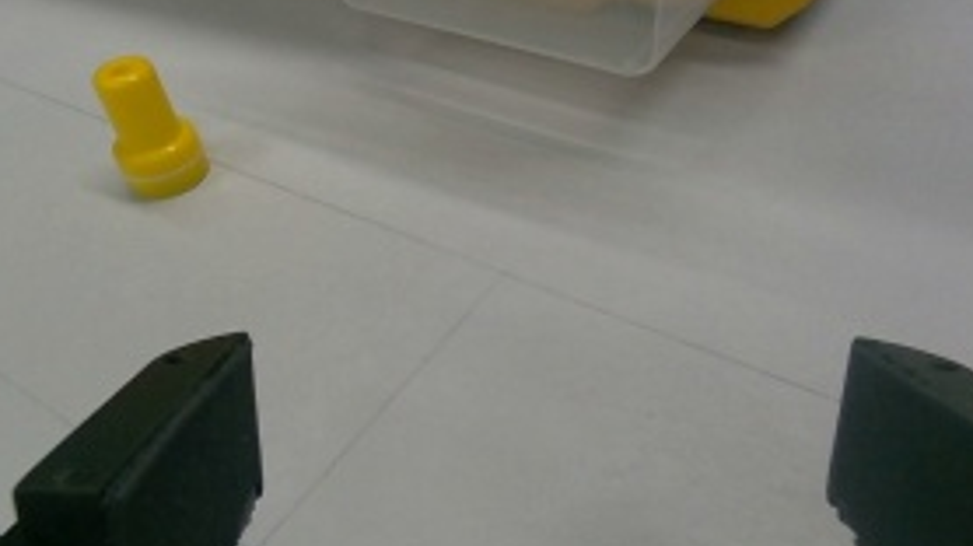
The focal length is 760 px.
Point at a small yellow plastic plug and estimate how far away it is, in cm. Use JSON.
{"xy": [159, 148], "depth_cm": 22.8}
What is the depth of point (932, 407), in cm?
8.0
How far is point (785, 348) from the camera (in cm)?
17.7
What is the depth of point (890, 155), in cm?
21.9
